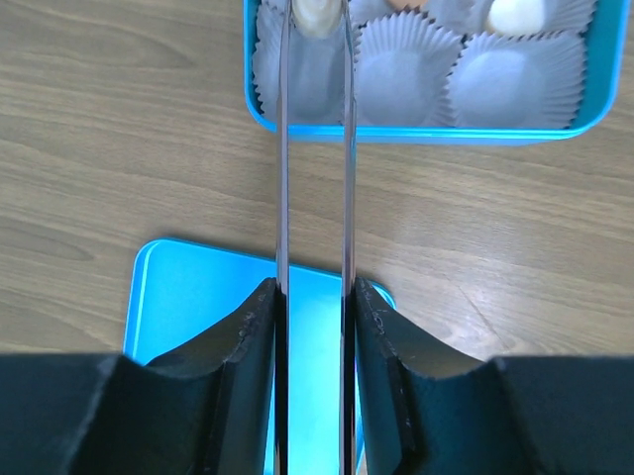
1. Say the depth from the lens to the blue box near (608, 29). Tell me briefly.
About 19.2 cm.
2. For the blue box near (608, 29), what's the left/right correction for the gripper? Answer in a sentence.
That's 14.7 cm to the right.
